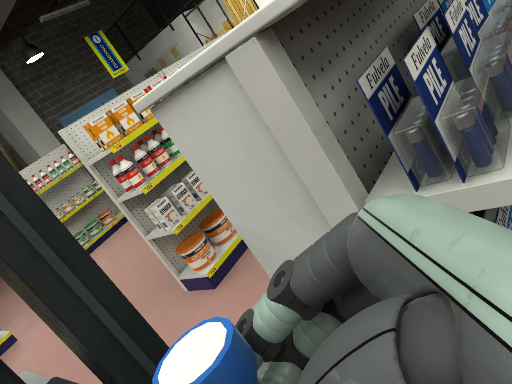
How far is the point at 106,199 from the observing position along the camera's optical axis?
702.2 cm

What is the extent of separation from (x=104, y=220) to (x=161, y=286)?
3525mm

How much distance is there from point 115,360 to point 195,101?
474mm

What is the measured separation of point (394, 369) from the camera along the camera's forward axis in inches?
3.29

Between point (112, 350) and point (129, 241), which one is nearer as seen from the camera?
point (112, 350)

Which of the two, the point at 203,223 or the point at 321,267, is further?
the point at 203,223

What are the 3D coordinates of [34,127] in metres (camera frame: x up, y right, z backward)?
(1.732, -5.948, -11.315)

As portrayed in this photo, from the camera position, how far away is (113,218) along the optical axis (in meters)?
6.691

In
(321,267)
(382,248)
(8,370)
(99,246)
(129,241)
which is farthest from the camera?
(99,246)

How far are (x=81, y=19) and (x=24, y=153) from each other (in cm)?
468.7

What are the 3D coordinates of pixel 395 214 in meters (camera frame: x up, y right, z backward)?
(-0.007, 0.041, -0.124)

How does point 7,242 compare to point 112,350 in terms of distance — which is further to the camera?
point 112,350

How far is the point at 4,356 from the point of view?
4.383m

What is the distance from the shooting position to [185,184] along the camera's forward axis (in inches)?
115.48

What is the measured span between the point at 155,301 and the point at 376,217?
133.39 inches

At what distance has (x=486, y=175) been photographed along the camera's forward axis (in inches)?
13.34

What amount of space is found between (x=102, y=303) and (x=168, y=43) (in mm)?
12448

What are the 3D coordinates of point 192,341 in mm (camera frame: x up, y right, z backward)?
(-63, -27, -179)

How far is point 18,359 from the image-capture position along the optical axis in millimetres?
4035

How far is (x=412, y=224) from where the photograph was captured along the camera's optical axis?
4.45 inches

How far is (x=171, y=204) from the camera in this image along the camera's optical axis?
2.773 meters

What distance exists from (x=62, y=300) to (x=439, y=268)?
0.677 meters

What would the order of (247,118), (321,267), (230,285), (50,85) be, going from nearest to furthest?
(321,267) → (247,118) → (230,285) → (50,85)
